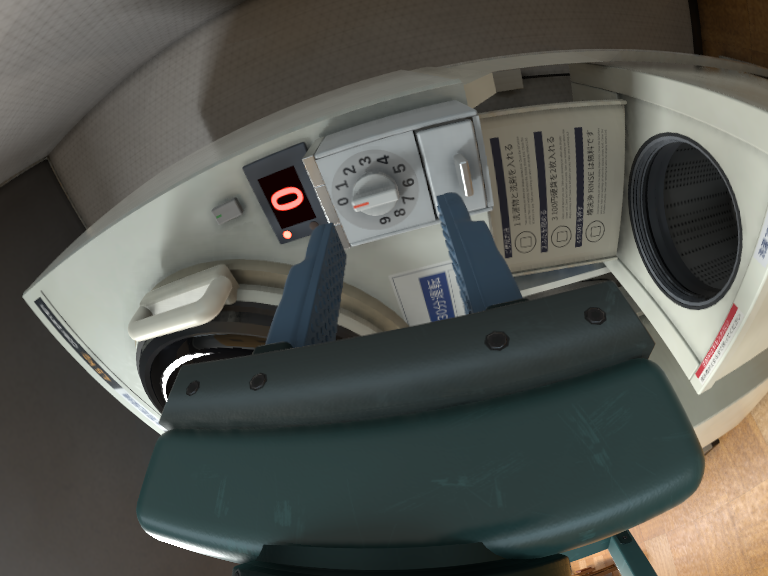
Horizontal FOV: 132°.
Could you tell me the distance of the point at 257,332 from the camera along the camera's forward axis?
283 mm

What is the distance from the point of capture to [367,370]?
0.204ft

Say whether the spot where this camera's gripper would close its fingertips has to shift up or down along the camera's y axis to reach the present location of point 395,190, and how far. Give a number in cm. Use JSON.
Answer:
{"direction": "up", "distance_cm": 3.0}

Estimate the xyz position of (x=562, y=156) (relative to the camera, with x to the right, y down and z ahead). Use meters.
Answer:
(0.350, -0.258, 0.552)

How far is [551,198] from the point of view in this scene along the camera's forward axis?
2.014 feet

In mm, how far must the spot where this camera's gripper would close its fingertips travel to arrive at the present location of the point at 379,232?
78

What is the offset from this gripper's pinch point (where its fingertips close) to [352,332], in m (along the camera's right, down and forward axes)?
(-0.032, 0.070, 0.160)

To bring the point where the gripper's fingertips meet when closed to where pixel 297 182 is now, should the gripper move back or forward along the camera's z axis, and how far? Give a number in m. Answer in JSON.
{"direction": "forward", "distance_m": 0.103}

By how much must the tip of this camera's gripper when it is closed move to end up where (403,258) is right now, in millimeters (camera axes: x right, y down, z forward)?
(16, 1, 157)

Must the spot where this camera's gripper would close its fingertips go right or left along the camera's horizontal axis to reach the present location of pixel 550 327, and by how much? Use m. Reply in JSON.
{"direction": "right", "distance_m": 0.029}

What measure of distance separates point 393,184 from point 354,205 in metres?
0.027

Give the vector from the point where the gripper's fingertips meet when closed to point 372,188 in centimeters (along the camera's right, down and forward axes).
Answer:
(-0.9, -3.3, 4.9)

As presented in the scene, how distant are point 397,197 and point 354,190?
0.028m

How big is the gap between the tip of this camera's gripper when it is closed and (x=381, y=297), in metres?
0.190

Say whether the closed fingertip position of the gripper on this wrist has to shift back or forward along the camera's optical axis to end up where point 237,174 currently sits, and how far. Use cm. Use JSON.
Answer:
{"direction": "forward", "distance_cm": 9.9}

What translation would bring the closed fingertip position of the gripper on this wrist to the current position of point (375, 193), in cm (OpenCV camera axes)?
(-0.7, -2.9, 4.4)

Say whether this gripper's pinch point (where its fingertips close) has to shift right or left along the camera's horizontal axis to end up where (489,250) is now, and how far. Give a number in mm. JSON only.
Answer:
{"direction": "right", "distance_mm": 31}

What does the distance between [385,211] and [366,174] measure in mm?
27

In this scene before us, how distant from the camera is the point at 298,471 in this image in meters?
0.048

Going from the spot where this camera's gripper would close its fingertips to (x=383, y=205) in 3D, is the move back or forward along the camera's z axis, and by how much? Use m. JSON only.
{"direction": "forward", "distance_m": 0.057}
